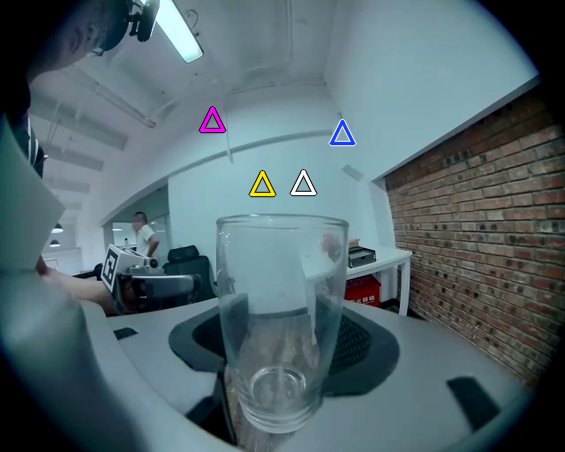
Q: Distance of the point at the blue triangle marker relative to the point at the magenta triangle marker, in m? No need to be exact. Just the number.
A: 1.7
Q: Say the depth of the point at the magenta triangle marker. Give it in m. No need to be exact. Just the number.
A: 1.4
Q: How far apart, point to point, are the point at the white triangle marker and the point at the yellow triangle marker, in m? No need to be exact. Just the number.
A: 0.4
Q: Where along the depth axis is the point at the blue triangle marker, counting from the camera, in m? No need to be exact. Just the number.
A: 1.2
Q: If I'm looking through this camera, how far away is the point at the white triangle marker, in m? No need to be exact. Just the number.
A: 1.3
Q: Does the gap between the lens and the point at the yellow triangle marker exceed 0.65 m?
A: Yes.
